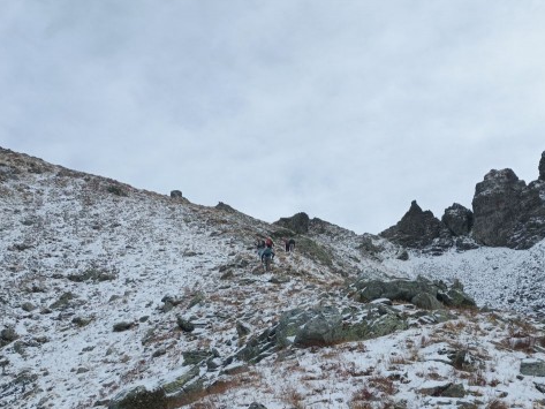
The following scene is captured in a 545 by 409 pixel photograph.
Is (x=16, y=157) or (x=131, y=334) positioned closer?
(x=131, y=334)

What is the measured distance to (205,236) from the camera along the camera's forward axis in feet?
132

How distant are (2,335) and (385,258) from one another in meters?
51.3

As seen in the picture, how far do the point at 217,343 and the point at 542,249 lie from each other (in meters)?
42.7

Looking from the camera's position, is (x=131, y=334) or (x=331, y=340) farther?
(x=131, y=334)

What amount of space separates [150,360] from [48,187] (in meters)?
36.0

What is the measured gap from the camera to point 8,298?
2626 cm

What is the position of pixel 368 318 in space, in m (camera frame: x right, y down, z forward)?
(3.28, 3.92, 16.36)

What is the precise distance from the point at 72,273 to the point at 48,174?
87.0ft

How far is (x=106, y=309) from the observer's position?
25.7m

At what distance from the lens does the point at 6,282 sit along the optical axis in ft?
91.1

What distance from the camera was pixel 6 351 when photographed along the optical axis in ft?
70.3

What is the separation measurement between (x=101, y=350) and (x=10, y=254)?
1473cm

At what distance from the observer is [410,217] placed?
7555cm

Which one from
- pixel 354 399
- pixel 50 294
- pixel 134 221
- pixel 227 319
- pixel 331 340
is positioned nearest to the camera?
pixel 354 399

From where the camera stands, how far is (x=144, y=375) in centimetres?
1711

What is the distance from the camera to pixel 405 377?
10.5 meters

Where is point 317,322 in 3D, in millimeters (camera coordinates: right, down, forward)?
(1510, 3938, 16030)

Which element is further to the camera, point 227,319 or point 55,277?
point 55,277

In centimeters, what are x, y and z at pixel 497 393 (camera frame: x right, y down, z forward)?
(427, 360, 895)

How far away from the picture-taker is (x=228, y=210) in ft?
191

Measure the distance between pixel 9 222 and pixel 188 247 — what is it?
13.6 m

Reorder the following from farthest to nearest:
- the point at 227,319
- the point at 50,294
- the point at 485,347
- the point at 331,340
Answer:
1. the point at 50,294
2. the point at 227,319
3. the point at 331,340
4. the point at 485,347
